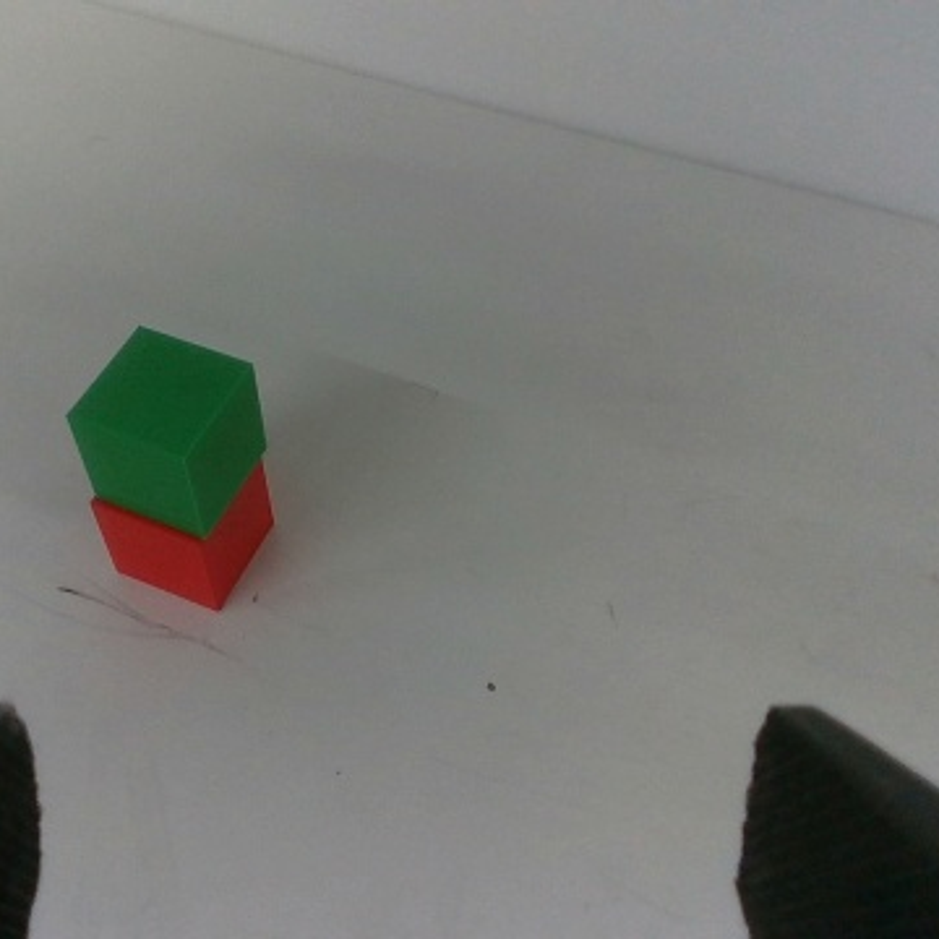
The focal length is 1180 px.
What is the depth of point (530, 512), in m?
0.506
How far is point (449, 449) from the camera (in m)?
0.529
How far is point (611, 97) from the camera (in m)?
0.645
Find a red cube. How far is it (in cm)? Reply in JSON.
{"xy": [189, 564], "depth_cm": 46.3}
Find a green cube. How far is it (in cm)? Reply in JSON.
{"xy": [165, 416], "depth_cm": 41.2}
